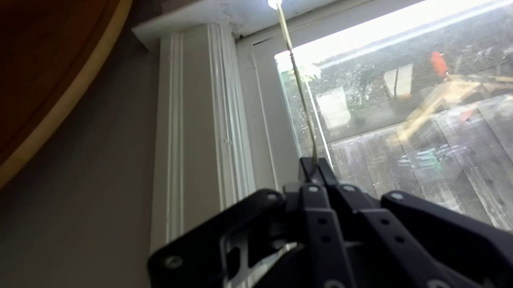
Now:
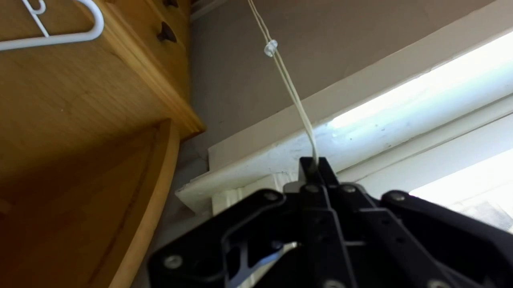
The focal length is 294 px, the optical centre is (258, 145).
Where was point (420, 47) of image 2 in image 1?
out of view
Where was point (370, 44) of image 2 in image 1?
out of view
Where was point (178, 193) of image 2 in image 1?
[134, 30]
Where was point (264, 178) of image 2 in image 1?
[201, 26]
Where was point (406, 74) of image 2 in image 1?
out of view
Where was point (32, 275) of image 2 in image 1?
[27, 67]
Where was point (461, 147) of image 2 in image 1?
[344, 17]
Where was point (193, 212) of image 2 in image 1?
[146, 49]
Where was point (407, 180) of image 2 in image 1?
[303, 38]
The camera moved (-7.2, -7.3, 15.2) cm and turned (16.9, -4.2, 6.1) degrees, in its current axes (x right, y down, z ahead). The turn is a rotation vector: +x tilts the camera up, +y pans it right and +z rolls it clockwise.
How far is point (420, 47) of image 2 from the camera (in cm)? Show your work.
Match in image 1: out of view, so can't triangulate
Estimated depth ≈ 34.1 cm
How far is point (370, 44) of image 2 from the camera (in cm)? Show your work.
Match in image 1: out of view, so can't triangulate
Estimated depth ≈ 42.6 cm
